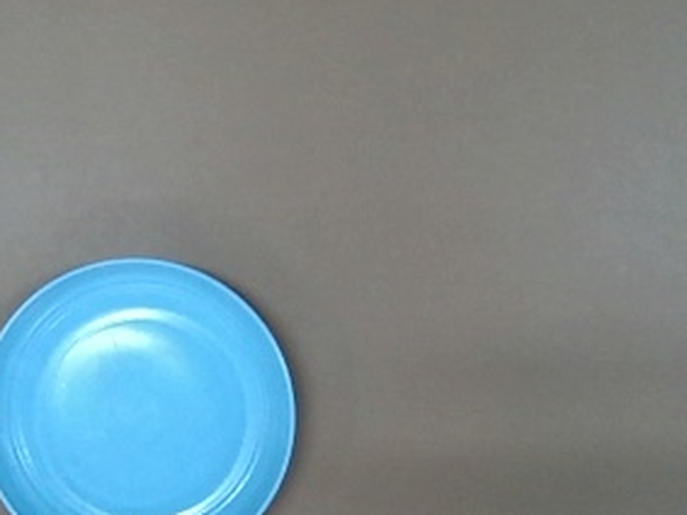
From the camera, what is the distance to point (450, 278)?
2.032 feet

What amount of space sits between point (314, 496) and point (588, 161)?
28.0cm

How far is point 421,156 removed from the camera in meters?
0.619

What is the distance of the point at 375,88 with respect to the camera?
61.7cm

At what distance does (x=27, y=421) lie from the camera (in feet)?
1.918

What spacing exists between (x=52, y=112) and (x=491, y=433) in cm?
35.3

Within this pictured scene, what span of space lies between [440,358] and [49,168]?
28.1 cm

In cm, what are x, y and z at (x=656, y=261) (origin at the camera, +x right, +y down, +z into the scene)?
(20.1, 0.3, 63.2)

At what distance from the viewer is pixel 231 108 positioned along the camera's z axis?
0.609 m

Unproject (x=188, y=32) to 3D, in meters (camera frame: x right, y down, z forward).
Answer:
(-0.101, -0.144, 0.607)

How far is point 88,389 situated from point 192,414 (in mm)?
69

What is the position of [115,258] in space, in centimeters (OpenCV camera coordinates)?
(-14.8, 0.1, 59.9)

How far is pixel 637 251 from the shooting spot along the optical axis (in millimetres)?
631

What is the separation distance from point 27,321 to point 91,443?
0.088 metres

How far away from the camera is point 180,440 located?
597 mm

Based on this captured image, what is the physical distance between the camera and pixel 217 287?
1.905ft

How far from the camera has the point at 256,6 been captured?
2.005 feet

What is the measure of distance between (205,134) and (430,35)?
0.520 ft
